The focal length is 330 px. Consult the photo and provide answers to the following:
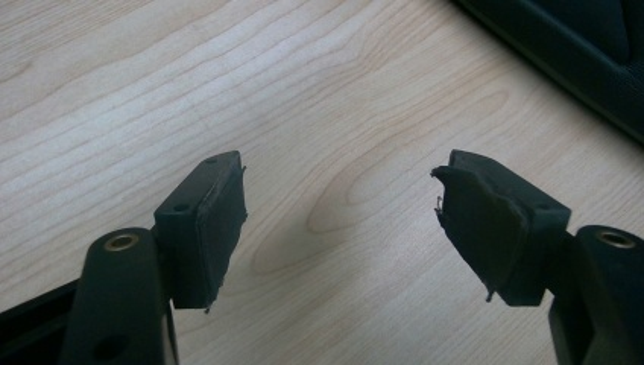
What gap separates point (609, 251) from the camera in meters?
0.064

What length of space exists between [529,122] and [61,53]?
0.745ft

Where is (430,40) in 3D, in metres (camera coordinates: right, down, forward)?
(0.057, -0.074, 0.171)

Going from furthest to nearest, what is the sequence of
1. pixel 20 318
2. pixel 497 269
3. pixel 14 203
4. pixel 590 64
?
pixel 590 64, pixel 14 203, pixel 497 269, pixel 20 318

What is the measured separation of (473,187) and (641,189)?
151 millimetres

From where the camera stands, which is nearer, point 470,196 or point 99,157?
point 470,196

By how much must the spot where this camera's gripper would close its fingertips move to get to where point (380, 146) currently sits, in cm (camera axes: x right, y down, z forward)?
(2.3, -1.3, 5.0)

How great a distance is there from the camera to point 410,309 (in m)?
0.146

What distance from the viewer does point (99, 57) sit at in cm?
14.8

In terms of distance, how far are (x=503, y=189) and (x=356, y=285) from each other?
0.273 ft

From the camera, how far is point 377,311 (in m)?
0.145

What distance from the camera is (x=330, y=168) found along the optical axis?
15.3 cm

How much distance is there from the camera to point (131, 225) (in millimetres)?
138

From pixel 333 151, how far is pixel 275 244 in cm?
5.0

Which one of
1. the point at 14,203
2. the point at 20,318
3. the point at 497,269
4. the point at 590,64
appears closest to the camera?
the point at 20,318

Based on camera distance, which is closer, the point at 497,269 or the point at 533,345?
the point at 497,269

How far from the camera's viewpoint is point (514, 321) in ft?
0.496

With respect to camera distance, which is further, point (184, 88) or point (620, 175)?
point (620, 175)

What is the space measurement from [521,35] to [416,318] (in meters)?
0.149

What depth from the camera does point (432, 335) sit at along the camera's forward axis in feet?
0.478

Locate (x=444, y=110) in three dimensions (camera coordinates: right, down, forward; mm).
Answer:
(61, -36, 165)

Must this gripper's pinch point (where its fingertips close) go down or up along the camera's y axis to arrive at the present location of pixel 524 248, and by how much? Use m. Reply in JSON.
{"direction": "down", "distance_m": 0.019}

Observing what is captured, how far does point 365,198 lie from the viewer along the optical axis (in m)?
0.153

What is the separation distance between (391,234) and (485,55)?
4.30 inches

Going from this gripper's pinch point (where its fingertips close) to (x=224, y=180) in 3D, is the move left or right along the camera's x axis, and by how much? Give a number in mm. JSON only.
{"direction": "left", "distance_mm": 31}

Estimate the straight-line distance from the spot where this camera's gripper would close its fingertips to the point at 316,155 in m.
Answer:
0.047

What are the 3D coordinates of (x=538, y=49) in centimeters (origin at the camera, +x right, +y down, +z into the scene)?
(11.0, -6.7, 16.6)
